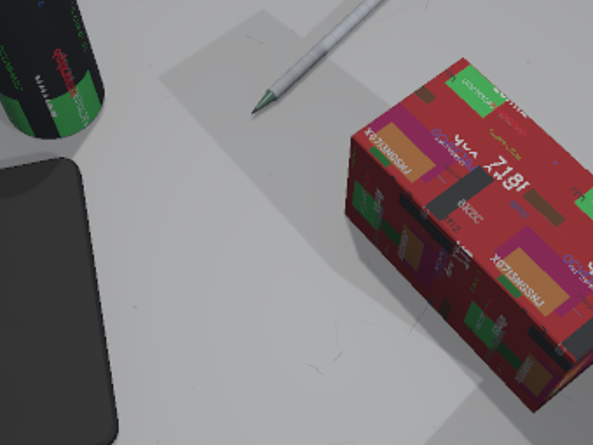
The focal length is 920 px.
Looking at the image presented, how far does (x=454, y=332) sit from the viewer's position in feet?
1.416

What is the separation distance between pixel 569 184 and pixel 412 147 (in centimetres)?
6.6

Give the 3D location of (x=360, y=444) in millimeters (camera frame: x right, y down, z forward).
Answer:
(28, 99, 407)

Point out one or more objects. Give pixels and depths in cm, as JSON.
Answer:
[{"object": "box", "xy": [504, 232], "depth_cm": 37.6}, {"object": "pen", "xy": [327, 42], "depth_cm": 50.3}]

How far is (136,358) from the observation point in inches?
16.78

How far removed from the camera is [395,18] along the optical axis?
1.704 feet

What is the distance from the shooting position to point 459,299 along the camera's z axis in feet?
1.331

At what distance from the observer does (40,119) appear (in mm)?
463

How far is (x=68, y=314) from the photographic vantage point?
0.428 m

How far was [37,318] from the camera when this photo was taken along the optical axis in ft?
1.402

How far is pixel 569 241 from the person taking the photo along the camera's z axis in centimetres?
37.4

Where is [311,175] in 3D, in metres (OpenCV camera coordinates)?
(0.007, -0.024, 0.473)
